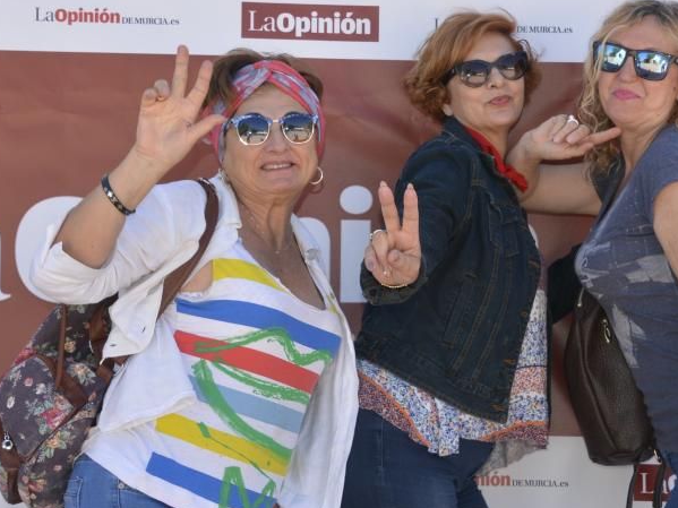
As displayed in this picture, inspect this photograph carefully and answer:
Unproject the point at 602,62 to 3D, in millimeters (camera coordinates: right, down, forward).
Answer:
(713, -518, 2637)

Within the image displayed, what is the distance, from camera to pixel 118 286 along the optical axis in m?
2.22

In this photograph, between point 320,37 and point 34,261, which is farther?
point 320,37

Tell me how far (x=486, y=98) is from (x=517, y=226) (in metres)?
0.41

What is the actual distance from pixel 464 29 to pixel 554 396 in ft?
4.51

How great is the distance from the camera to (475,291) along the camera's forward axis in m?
2.59

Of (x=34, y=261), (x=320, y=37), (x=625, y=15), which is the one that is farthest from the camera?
(x=320, y=37)

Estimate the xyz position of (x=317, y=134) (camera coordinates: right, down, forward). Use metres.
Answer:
(-0.06, -0.31, 2.59)

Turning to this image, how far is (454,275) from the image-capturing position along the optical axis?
102 inches

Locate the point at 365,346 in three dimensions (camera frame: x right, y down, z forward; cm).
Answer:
(7, 25, 267)

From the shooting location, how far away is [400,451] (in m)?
2.53

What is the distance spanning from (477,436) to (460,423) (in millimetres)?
69

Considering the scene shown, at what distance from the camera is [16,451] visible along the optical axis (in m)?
2.35

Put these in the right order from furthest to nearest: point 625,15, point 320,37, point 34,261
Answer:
point 320,37 > point 625,15 > point 34,261

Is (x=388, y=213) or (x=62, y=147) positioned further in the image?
(x=62, y=147)

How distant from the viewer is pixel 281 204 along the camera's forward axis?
260 cm

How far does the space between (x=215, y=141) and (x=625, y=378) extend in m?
1.26

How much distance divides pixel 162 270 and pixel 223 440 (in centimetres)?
41

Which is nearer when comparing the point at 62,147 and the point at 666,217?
the point at 666,217

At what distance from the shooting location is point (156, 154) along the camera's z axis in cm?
210

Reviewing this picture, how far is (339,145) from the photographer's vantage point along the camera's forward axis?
3515 millimetres

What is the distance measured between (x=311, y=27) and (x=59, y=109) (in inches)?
35.7

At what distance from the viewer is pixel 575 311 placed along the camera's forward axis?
283 centimetres
